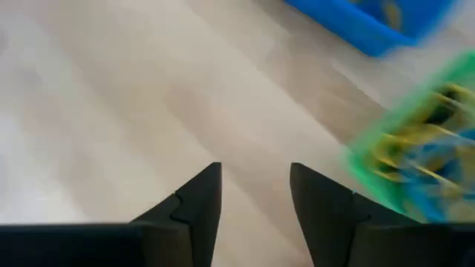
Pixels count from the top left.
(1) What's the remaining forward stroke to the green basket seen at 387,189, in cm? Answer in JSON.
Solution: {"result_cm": 3.9}
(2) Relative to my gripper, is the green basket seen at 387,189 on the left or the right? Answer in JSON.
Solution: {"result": "right"}
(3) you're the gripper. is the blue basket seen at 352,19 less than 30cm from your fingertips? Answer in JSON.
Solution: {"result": true}
